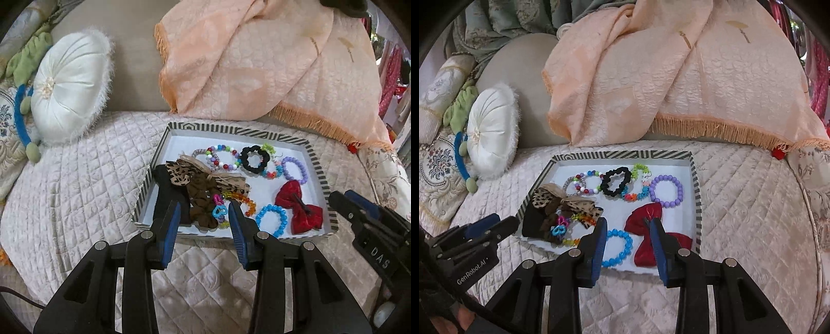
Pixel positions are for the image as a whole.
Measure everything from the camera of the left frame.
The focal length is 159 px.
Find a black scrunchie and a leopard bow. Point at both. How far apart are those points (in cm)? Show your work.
Black scrunchie: pixel (244, 159), depth ≈ 29.4 cm
Leopard bow: pixel (177, 175), depth ≈ 23.4 cm
Gap across the image ≈ 11.9 cm
Depth gap = 29.4 - 23.4 = 6.0 cm
Total distance = √(gap across the image² + depth gap²) = √(11.9² + 6.0²) = 13.3 cm
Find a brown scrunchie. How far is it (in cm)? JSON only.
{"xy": [203, 185], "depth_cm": 23.4}
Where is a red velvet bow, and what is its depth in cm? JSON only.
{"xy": [288, 195], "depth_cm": 24.3}
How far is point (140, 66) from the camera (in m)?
0.369
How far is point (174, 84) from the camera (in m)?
0.353
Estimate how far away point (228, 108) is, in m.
0.380
